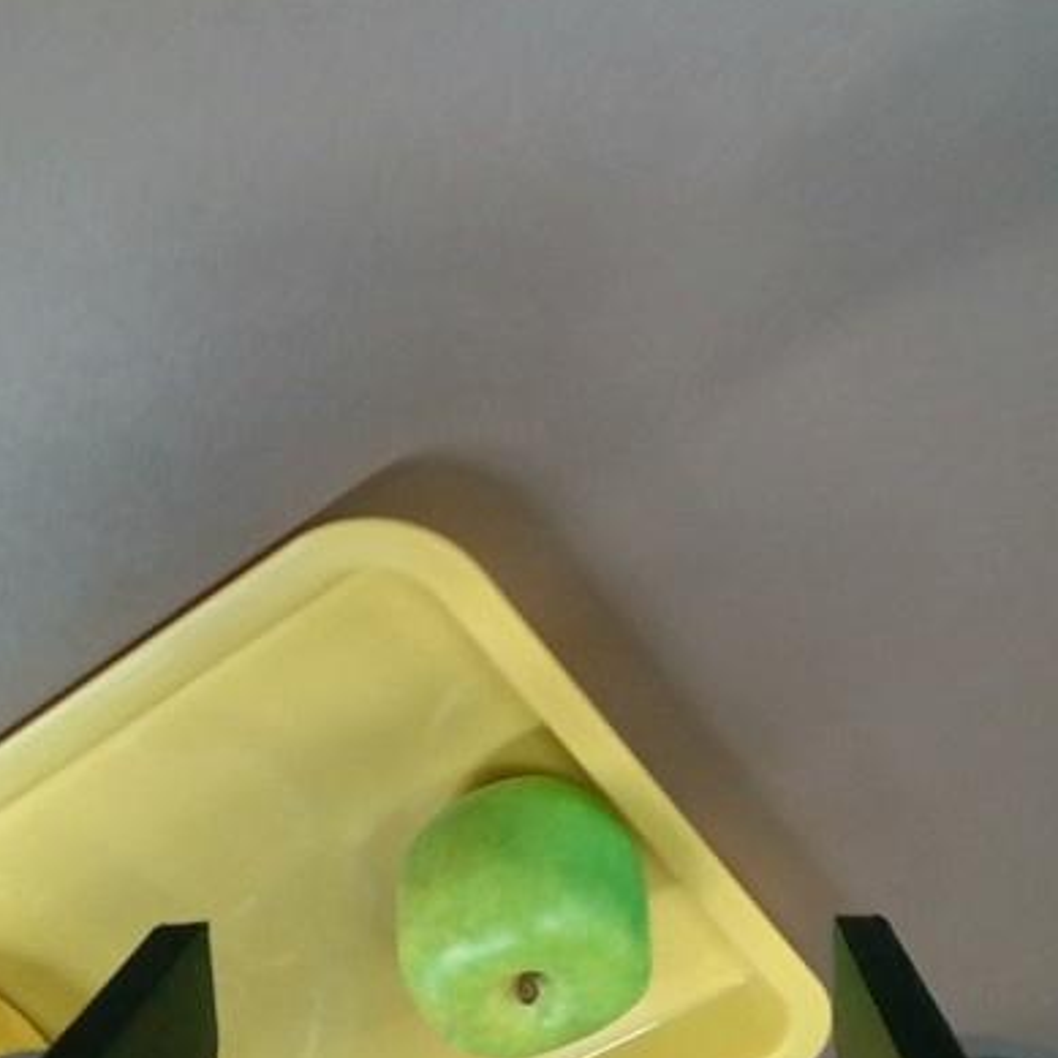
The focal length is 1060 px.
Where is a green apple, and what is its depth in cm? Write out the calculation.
Position in the image: (523, 898)
Opposite edges: (495, 784), (547, 1049)
Size in pixels = √((547 − 495)² + (1049 − 784)²) = 270 px
Actual size ≈ 8.1 cm
Depth = focal length × actual size / size in pixels = 1060 × 8.1 / 270 = 31.8 cm
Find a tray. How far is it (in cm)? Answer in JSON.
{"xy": [240, 776], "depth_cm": 35.2}
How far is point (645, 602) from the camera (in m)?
0.328
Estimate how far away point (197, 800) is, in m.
0.356
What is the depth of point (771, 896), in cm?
38.3
